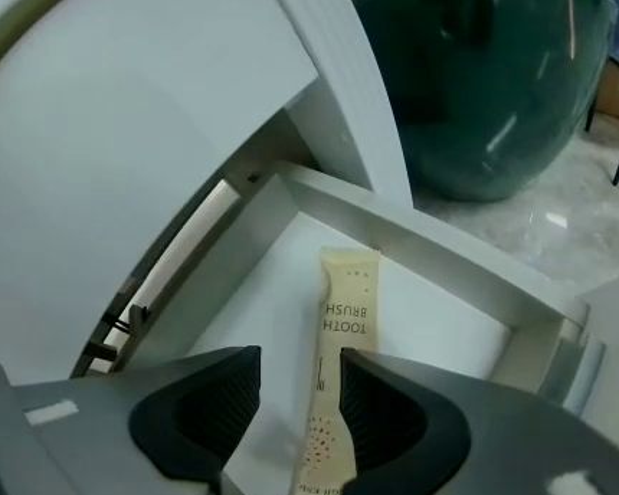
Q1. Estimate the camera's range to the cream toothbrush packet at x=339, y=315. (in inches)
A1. about 5.9 inches

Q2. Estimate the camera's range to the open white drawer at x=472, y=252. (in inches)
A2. about 4.1 inches

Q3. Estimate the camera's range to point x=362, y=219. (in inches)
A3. about 5.8 inches

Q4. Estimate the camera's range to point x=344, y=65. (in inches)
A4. about 4.0 inches

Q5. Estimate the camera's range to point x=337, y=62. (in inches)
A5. about 3.9 inches

